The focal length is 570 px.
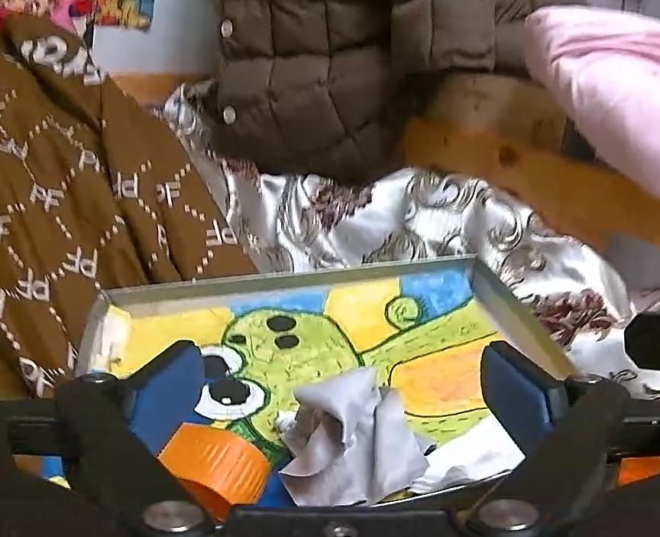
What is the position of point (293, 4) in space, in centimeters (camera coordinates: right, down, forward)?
(-5.4, -37.8, 76.4)

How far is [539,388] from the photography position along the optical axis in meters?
0.116

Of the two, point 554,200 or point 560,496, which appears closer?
point 560,496

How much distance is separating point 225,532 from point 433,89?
752mm

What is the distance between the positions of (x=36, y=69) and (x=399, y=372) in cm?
55.3

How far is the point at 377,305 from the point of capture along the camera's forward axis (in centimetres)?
52.5

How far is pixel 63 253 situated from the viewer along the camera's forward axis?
0.500 metres

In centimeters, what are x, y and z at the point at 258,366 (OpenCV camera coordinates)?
(-5.8, 8.0, 46.2)

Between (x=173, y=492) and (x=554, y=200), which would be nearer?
(x=173, y=492)

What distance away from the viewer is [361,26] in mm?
757

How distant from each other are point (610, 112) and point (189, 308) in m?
0.445

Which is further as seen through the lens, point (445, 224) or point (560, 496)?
point (445, 224)

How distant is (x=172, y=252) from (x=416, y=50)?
0.363 m

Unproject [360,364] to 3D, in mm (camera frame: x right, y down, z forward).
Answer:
(25, 79, 466)

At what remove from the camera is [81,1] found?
3.003 ft

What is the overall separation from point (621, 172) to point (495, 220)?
0.480 feet

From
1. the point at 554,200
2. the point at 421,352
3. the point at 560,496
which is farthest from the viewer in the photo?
the point at 554,200

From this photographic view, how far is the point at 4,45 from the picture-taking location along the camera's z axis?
2.118 ft

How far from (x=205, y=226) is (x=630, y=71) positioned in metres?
0.464

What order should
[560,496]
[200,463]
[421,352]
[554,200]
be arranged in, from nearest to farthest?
[560,496]
[200,463]
[421,352]
[554,200]

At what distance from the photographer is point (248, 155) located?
2.723 feet

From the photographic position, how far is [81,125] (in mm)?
582

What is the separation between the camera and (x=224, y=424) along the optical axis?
406 millimetres
